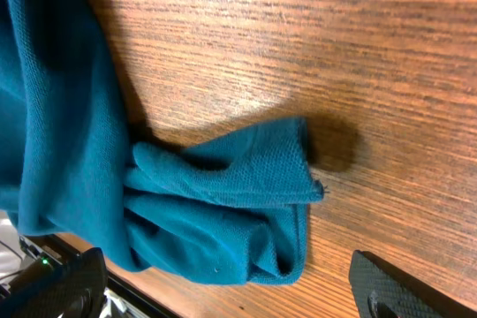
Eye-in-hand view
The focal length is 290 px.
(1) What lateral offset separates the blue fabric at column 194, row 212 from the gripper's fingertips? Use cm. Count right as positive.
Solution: -2
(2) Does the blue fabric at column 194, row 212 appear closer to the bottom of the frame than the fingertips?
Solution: no
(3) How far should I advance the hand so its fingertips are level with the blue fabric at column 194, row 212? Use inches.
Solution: 2
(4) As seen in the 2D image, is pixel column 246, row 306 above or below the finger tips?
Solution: below
